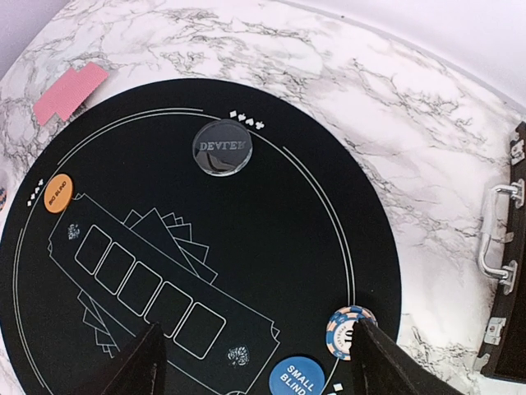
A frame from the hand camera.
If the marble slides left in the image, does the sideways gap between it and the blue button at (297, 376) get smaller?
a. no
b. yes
b
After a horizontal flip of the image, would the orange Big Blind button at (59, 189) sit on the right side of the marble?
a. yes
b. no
a
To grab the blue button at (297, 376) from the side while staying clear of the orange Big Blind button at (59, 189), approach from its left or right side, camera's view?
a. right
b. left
a
